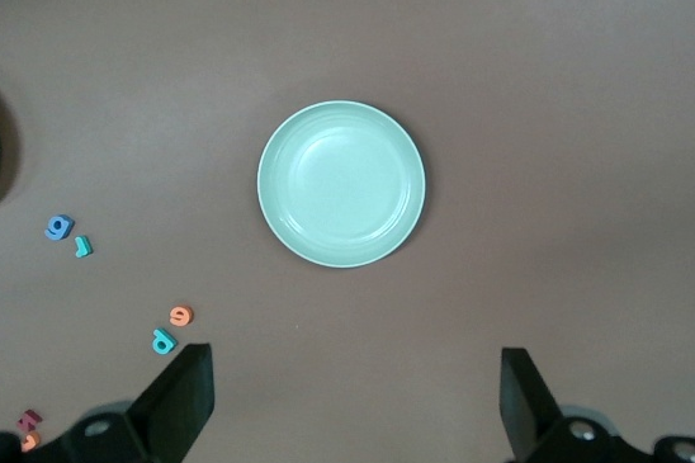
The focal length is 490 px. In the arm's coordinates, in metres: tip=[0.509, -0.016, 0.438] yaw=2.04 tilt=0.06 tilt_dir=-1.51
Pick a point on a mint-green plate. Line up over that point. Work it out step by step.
Mint-green plate: pixel (341, 170)
Where the gripper would land: (402, 196)
Error right in the picture ≈ -0.074 m
Error up in the picture ≈ 0.032 m
Picture right, in the arm's axes = (cos(yaw), sin(yaw)) = (cos(2.04), sin(2.04)) = (-0.452, 0.892)
Picture up, in the arm's axes = (-sin(yaw), cos(yaw)) = (-0.892, -0.452)
Move = error right × picture right + error up × picture up = -0.074 × (-0.452, 0.892) + 0.032 × (-0.892, -0.452) = (0.005, -0.080) m
New position = tip + move = (0.509, -0.016) + (0.005, -0.080) = (0.514, -0.096) m
Distance to move = √(0.005² + (-0.080)²) = 0.080 m
Lined up before the move (within 0.02 m)? 0.080 ≥ 0.02, so no
